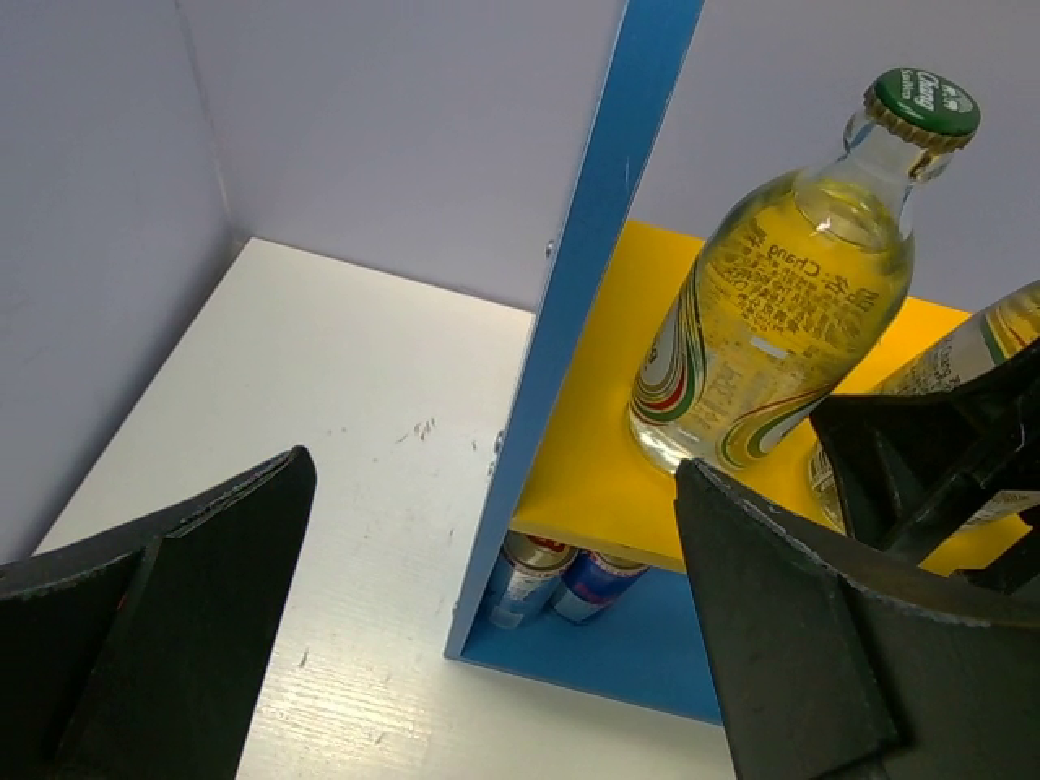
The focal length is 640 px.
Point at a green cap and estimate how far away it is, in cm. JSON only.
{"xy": [915, 104], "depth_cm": 15.4}
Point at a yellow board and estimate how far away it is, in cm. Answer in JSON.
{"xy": [593, 496], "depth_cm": 26.8}
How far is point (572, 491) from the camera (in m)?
0.27
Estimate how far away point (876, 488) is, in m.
0.23
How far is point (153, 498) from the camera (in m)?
0.51
